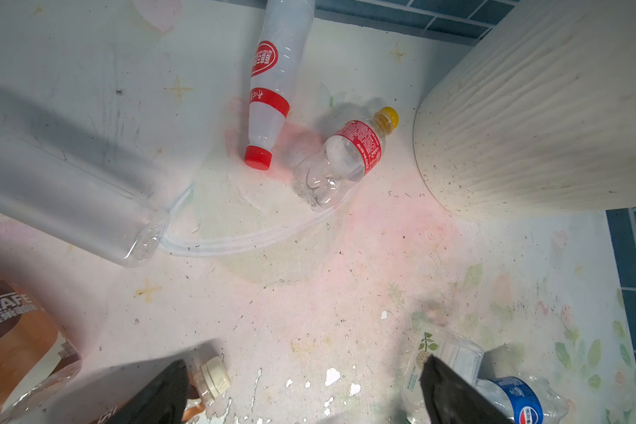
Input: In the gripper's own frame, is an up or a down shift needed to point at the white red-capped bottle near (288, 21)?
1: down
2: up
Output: 2
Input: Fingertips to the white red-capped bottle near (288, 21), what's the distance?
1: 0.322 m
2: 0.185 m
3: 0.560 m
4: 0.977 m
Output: 1
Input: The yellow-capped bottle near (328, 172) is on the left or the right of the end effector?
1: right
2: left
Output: 1
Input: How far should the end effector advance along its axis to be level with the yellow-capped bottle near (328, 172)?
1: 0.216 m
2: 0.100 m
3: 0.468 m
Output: 1
